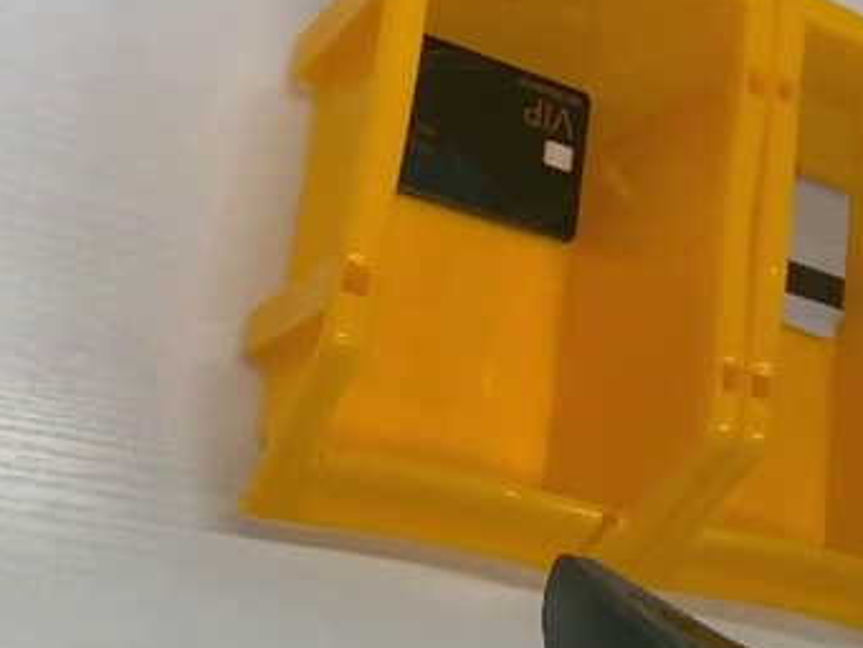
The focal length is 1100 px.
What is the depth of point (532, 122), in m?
0.363
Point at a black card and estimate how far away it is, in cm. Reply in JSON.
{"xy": [494, 140], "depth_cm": 35.7}
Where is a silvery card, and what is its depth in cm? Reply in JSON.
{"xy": [821, 236], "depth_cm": 40.7}
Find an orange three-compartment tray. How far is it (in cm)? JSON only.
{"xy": [401, 489], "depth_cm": 29.7}
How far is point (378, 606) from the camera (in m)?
0.337
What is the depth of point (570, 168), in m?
0.366
